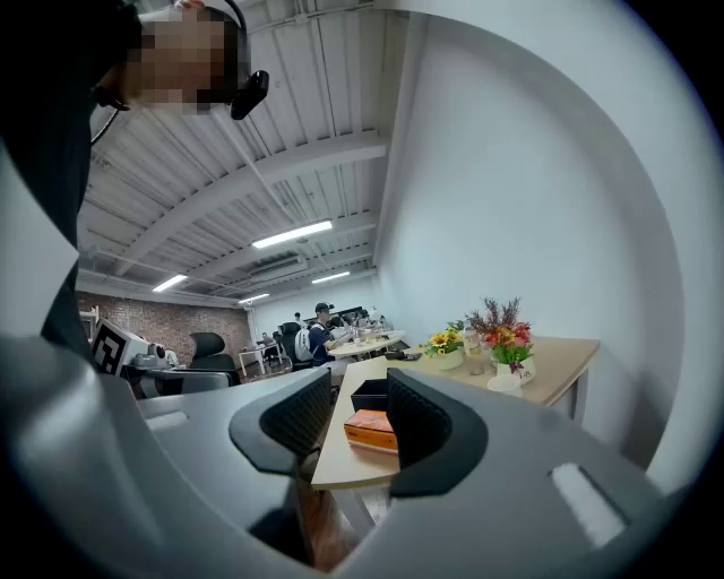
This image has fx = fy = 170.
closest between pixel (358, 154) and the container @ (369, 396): container @ (369, 396)
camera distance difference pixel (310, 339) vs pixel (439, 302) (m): 0.41
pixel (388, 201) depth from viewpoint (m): 2.54
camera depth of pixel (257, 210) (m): 2.38
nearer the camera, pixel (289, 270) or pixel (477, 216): pixel (477, 216)
